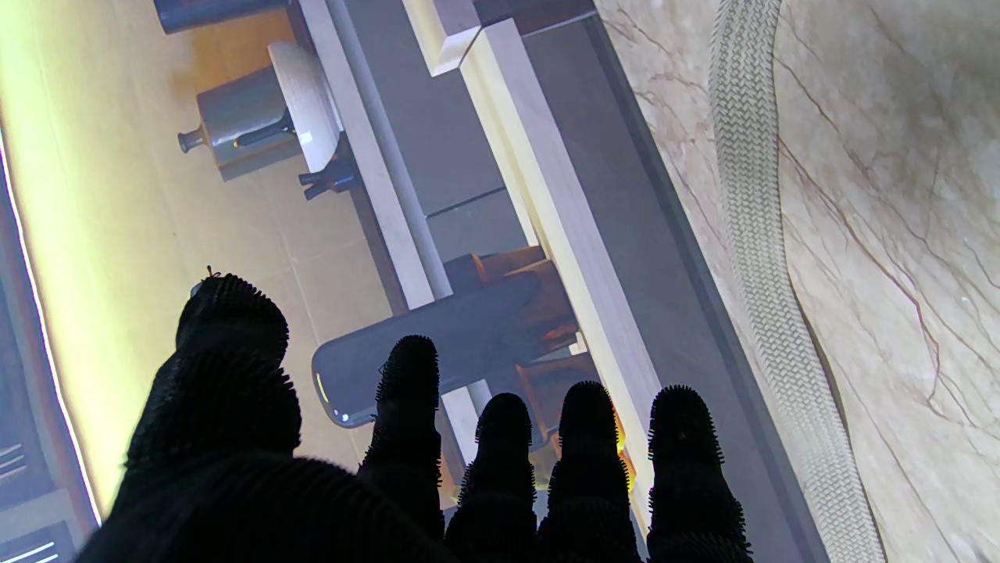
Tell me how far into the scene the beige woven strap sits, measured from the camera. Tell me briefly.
Close to 290 mm.
